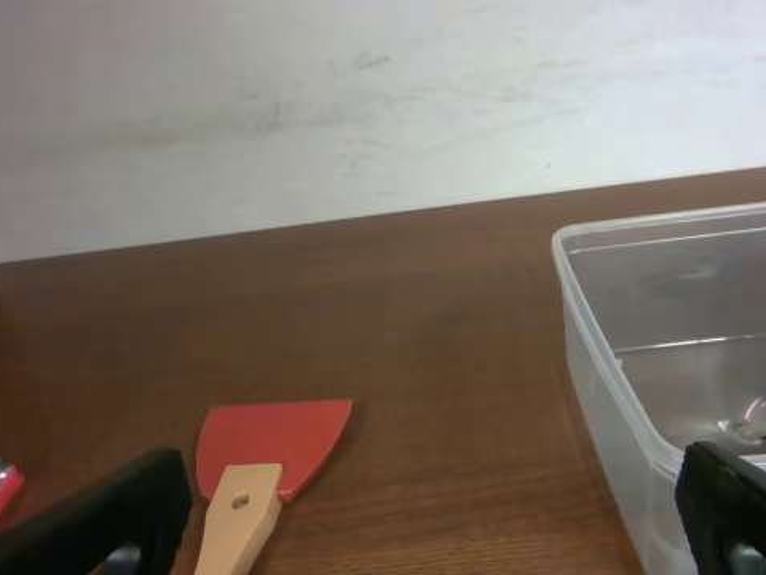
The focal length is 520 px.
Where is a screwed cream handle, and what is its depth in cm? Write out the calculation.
Location: (241, 513)
Edges: (206, 513), (274, 526)
Size in the image = sqrt((274 - 206)^2 + (526 - 513)^2) = 69 px
Real size ≈ 3.6 cm
Distance from the camera = focal length * real size / size in the image = 520 * 3.6 / 69 = 27.1 cm
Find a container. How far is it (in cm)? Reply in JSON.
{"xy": [725, 297], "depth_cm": 34.6}
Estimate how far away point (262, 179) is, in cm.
59.3
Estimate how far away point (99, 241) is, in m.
0.624
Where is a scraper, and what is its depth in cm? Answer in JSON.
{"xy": [267, 441], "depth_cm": 31.3}
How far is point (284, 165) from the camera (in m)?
0.586
